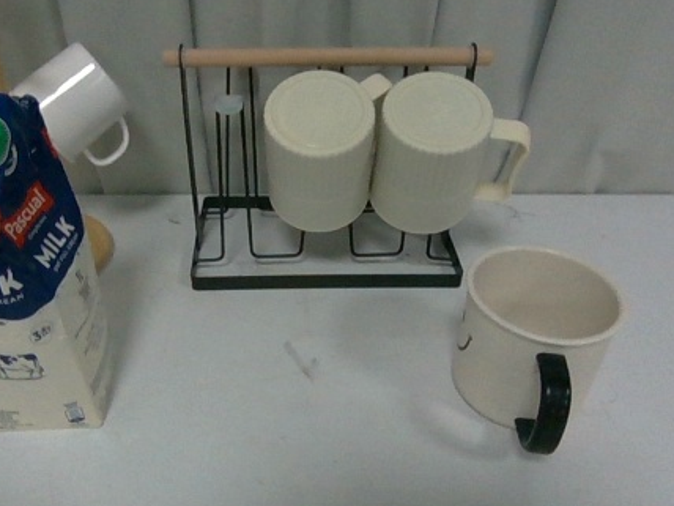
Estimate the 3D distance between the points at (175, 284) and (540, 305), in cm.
29.3
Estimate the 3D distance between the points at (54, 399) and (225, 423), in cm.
11.1
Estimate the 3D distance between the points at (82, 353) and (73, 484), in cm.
7.9
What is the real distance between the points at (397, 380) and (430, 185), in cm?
14.6
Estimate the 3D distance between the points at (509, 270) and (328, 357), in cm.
14.4
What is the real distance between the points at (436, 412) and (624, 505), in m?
0.12
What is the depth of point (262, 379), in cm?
45.9
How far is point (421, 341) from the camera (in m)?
0.48
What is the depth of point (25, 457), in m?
0.38
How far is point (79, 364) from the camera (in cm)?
35.9
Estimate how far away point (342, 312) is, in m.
0.50
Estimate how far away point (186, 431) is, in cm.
39.0
